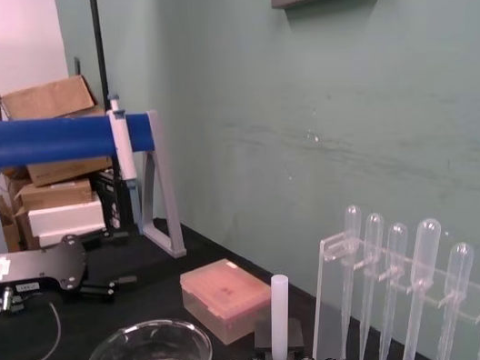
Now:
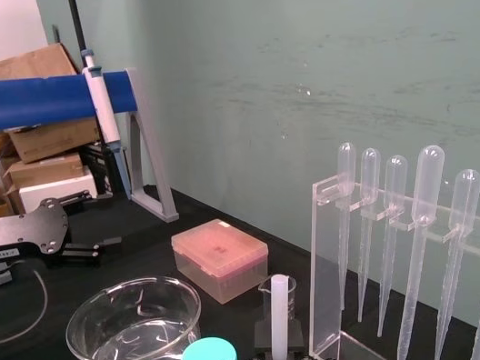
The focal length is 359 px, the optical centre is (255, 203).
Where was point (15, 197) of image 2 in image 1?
[22, 219]
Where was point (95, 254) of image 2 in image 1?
[110, 291]
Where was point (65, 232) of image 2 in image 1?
[83, 269]
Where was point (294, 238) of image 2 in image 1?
[297, 281]
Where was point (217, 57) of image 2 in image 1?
[231, 99]
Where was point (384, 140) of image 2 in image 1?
[387, 188]
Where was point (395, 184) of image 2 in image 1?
[396, 247]
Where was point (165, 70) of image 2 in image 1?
[179, 107]
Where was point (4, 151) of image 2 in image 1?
[16, 173]
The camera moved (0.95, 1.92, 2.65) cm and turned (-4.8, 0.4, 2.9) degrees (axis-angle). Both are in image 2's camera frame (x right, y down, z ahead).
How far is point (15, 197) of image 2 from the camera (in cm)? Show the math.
In image 1: (22, 219)
Lens distortion: small
With the camera's turn undone = (22, 219) rotated by (4.8, -0.4, -2.9) degrees = (19, 201)
Disparity in x = 19 − 15 = 4 px, too small to triangulate
Estimated depth ≈ 157.1 cm
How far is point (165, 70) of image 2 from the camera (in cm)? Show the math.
In image 1: (179, 107)
Lens distortion: small
With the camera's turn undone = (179, 107) rotated by (4.8, -0.4, -2.9) degrees = (169, 78)
Disparity in y = 78 − 70 = 8 px, too small to triangulate
Estimated depth ≈ 122.9 cm
